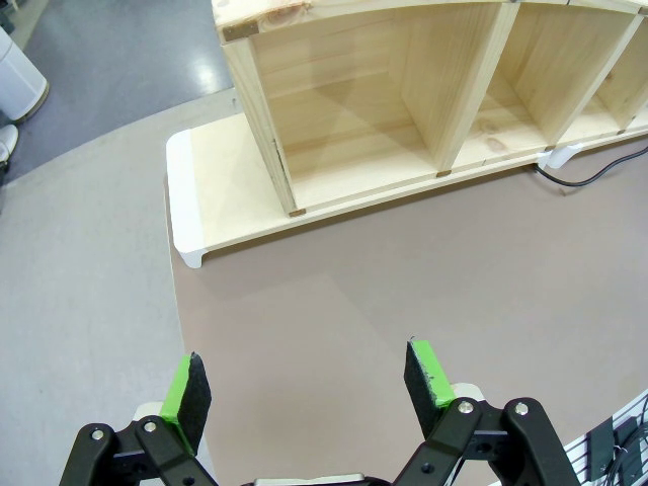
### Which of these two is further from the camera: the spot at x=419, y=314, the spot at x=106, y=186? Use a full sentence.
Of the spot at x=419, y=314 and the spot at x=106, y=186, the more distant from the viewpoint is the spot at x=106, y=186.

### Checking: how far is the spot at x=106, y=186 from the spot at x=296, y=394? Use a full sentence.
As the crow flies, the spot at x=106, y=186 to the spot at x=296, y=394 is 159.8 centimeters.

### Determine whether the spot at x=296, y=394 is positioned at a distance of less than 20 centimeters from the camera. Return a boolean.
False

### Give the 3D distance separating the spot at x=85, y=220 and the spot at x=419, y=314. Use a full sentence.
The estimated distance from the spot at x=419, y=314 to the spot at x=85, y=220 is 166.5 centimeters.

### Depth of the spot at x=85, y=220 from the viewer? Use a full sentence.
From the viewpoint of this photo, the spot at x=85, y=220 is 151.0 centimeters away.

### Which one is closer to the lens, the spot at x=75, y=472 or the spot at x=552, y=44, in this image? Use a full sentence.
Between the spot at x=552, y=44 and the spot at x=75, y=472, the nearer to the camera turns out to be the spot at x=75, y=472.

